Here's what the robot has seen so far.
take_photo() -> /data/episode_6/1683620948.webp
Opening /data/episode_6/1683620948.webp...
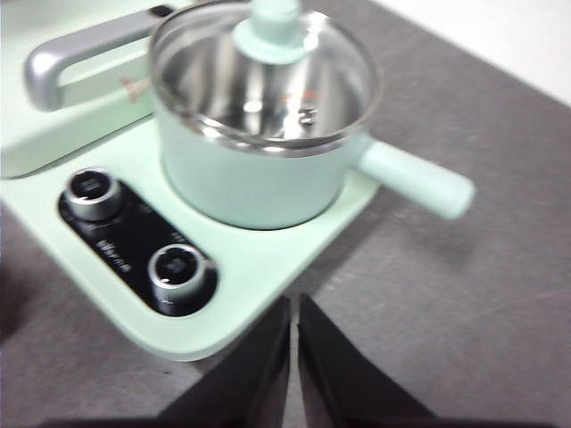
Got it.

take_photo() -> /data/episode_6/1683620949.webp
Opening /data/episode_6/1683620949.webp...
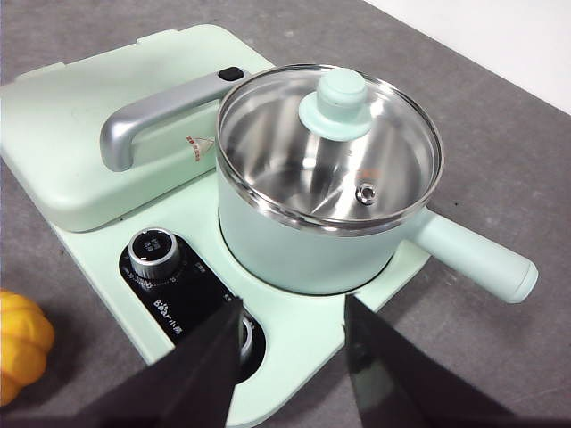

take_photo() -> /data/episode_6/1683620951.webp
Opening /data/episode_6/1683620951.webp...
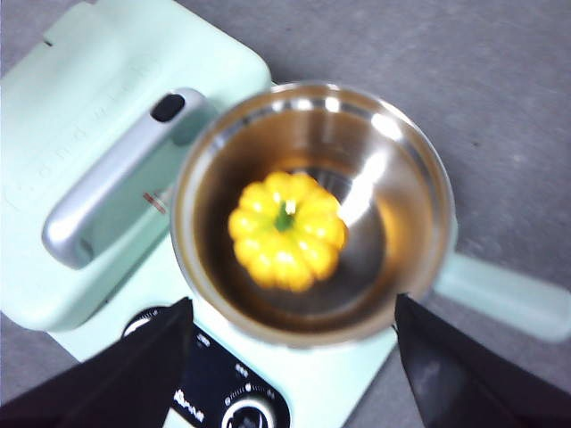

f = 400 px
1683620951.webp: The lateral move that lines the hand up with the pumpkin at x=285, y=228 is 0.5 cm to the left.
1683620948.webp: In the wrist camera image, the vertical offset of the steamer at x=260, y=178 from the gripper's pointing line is 0.1 cm up.
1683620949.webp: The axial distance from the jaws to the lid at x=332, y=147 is 16.0 cm.
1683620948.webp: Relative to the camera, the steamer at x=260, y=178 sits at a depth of 25.1 cm.
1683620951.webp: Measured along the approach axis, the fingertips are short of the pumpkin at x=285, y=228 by 12.7 cm.
